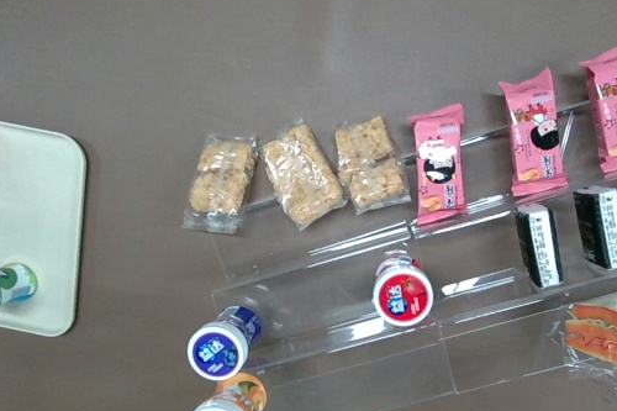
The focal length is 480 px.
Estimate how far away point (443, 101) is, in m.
0.555
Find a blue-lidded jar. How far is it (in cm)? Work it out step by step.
Location: (219, 348)
Edge pixels: (210, 322), (242, 365)
Apparent size = √((242 − 210)² + (365 − 322)²) = 54 px
Physical size ≈ 5.2 cm
Distance = focal length × physical size / apparent size = 480 × 5.2 / 54 = 46.2 cm
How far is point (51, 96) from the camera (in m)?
0.579
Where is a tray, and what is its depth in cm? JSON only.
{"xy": [21, 206], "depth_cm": 60.5}
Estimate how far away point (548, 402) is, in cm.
62.3
